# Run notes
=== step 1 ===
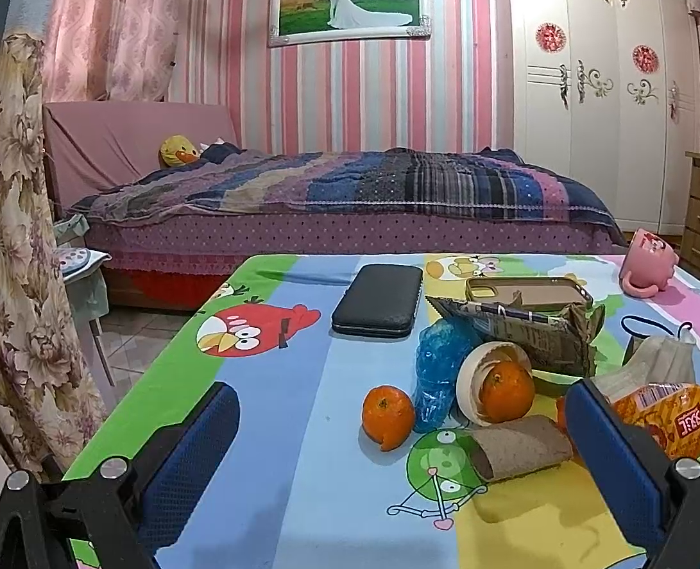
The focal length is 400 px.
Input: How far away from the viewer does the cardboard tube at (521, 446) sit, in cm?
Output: Depth: 20.0 centimeters.
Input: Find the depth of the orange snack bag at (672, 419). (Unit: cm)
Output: Roughly 17.3 centimeters from the viewpoint.
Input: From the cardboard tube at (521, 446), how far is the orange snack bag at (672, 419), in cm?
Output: ~10.2 centimeters
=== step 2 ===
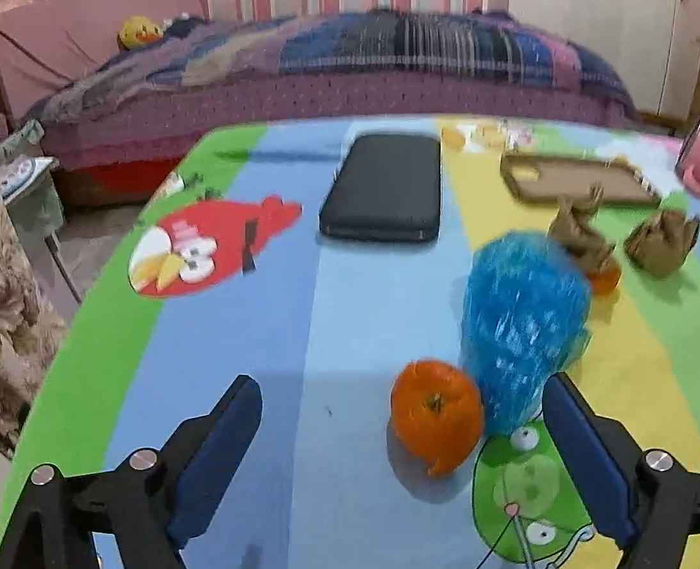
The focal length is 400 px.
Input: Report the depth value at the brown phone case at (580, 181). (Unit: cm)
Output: Somewhere near 30.1 centimeters.
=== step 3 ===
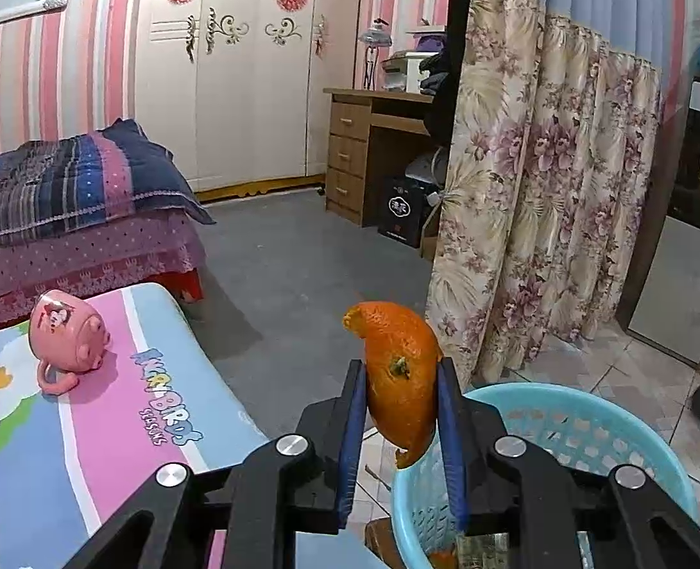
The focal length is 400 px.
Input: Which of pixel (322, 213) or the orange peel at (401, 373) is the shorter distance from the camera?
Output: The orange peel at (401, 373).
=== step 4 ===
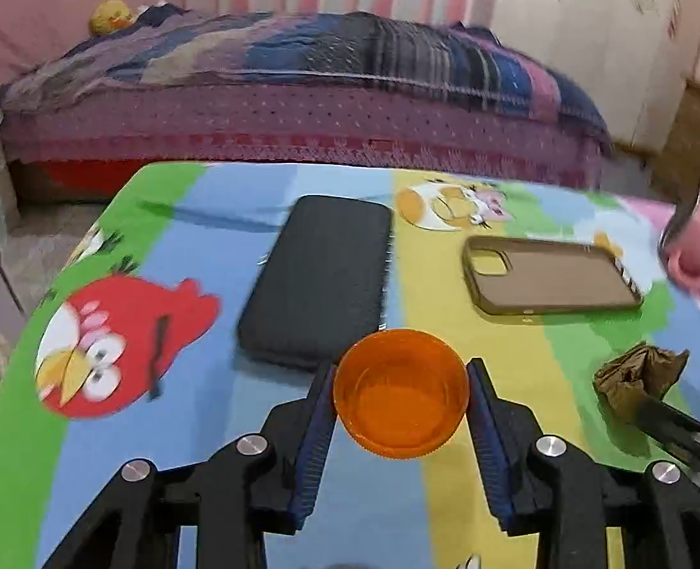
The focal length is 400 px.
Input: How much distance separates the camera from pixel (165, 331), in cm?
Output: 22.6 centimeters.
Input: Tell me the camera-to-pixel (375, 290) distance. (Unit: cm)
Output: It's about 24.2 centimeters away.
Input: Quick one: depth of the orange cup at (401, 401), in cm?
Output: 10.6 centimeters.
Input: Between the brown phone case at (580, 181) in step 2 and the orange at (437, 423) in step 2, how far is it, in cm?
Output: Best guess: 27.8 centimeters.
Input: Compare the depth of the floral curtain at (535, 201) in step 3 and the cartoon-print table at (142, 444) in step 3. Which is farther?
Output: The floral curtain is deeper.
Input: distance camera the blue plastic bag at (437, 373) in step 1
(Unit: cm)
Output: Around 27.0 centimeters.
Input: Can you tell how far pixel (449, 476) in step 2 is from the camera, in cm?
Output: Its depth is about 14.1 centimeters.
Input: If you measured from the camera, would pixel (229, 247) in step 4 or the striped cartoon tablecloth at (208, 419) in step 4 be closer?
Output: It's the striped cartoon tablecloth at (208, 419) in step 4.
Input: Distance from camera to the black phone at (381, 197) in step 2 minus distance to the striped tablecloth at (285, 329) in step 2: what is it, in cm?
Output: Close to 6.4 centimeters.
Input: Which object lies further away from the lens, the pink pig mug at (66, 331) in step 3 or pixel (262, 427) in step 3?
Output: Pixel (262, 427) in step 3 is further.
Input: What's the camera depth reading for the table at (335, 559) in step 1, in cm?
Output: 17.0 centimeters from the camera.
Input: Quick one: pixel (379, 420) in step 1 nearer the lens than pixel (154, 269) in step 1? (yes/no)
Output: Yes.
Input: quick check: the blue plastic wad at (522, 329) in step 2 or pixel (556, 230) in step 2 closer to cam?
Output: The blue plastic wad at (522, 329) in step 2.
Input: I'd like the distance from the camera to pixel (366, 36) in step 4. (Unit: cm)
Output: The camera is 101.6 centimeters from pixel (366, 36) in step 4.
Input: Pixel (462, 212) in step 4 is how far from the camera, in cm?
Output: Approximately 33.1 centimeters.
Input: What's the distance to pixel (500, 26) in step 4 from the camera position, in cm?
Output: 184.4 centimeters.
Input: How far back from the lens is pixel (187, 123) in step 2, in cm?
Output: Roughly 108.0 centimeters from the viewpoint.
